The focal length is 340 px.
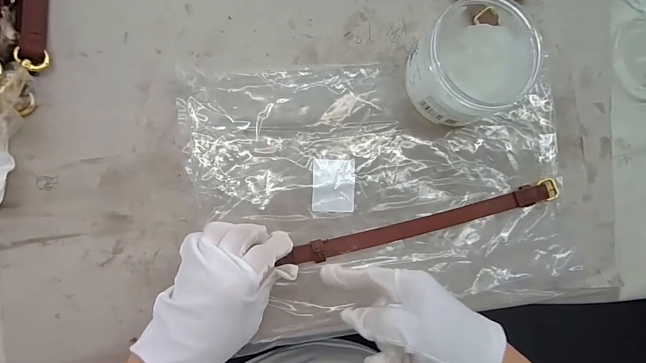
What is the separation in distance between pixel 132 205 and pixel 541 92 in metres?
0.413

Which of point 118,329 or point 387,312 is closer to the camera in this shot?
point 387,312

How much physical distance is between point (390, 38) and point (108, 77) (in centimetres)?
26.4

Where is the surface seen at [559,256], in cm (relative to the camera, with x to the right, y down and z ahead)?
(24.1, 7.6, 33.8)

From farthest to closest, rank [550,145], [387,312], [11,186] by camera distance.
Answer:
[550,145]
[11,186]
[387,312]

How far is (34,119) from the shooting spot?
0.286 m

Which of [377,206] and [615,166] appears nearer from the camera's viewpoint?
[377,206]

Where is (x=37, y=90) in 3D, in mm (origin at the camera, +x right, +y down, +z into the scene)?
(-238, -76, 286)

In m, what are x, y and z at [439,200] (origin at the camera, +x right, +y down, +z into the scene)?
(0.114, 0.019, 0.330)

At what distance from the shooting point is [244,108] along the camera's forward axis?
0.311m

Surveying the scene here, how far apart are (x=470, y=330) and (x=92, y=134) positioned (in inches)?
13.24

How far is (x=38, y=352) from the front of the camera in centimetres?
26.7

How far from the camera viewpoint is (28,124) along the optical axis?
0.285 meters

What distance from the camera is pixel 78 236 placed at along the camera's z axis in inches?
11.12

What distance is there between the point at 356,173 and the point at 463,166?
110 mm

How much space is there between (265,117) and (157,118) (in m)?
0.094

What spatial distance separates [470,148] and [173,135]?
0.284 m

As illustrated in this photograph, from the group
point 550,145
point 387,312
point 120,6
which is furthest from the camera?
point 550,145

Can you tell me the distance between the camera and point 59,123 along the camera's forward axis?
29.0 cm

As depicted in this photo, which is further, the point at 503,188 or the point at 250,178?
the point at 503,188

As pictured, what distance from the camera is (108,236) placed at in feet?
0.931

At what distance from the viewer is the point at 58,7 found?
30.0cm

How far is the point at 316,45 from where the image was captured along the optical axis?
0.328 metres
